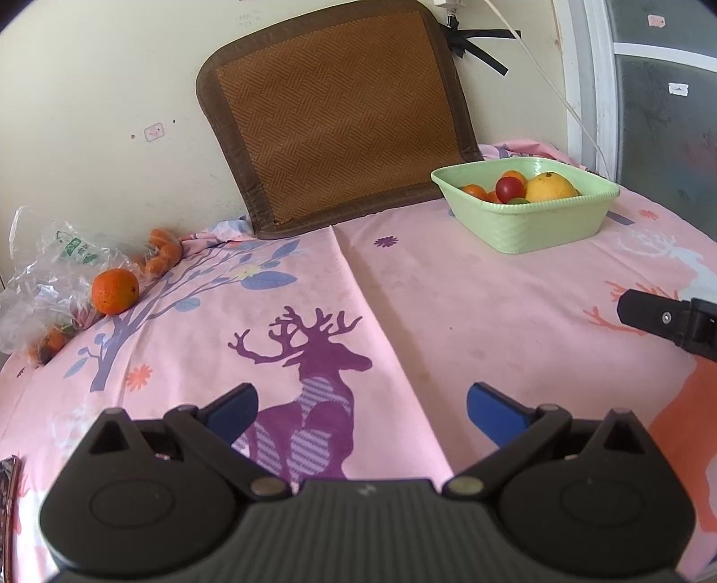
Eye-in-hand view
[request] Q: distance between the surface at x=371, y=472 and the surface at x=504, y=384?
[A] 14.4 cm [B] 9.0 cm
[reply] B
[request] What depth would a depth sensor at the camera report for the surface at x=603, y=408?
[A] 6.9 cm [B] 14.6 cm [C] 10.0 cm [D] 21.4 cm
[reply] B
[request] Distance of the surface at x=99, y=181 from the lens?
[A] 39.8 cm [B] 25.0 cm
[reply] A
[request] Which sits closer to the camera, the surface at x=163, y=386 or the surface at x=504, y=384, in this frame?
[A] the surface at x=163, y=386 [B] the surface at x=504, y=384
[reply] B
